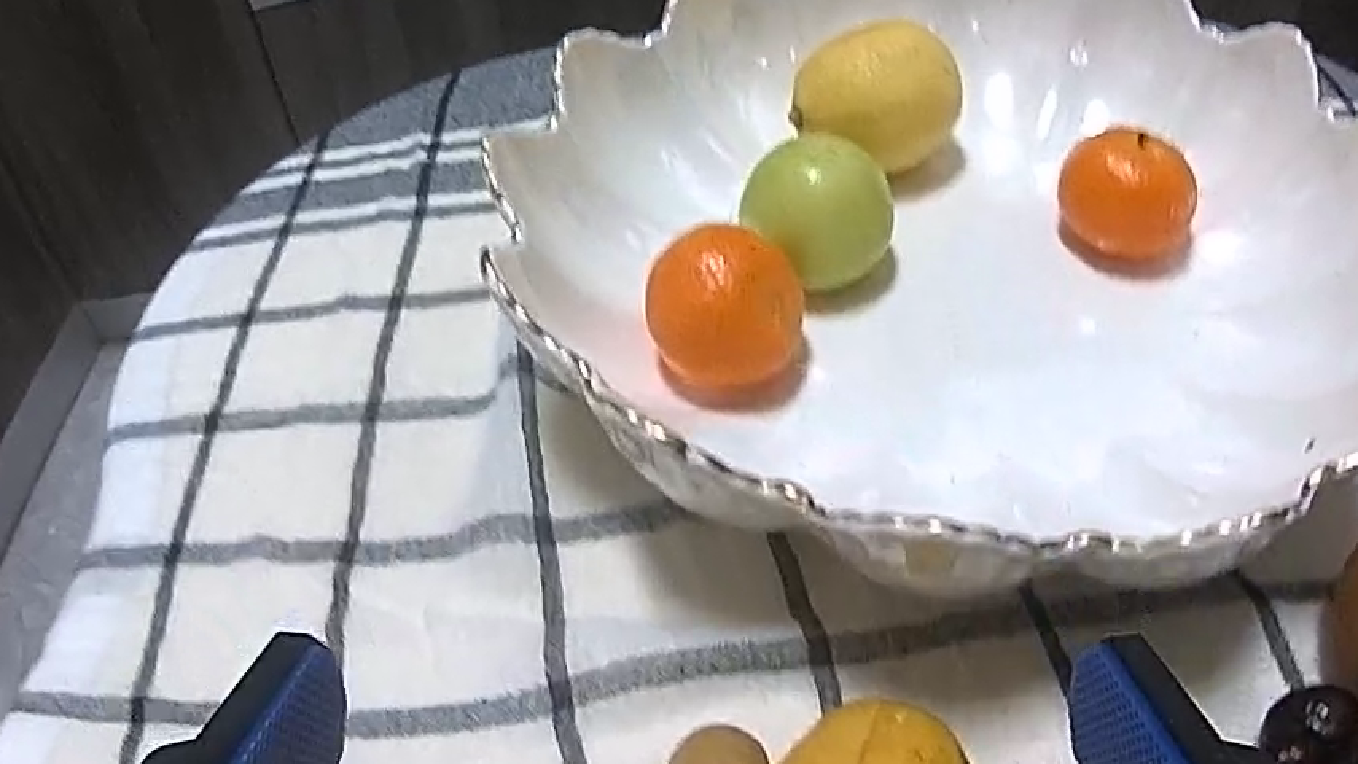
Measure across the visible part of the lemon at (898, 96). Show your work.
True size ≈ 5.4 cm
Opposite edges: (813, 54), (954, 124)
Apparent size = sqrt((954 - 813)^2 + (124 - 54)^2) = 157 px
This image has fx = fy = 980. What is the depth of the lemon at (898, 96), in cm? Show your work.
Depth = focal length * true size / apparent size = 980 * 5.4 / 157 = 33.7 cm
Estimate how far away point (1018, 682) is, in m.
0.218
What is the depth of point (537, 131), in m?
0.293
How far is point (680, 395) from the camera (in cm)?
27.1
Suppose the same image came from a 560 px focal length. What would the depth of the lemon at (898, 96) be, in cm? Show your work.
Depth = focal length * true size / apparent size = 560 * 5.4 / 157 = 19.3 cm
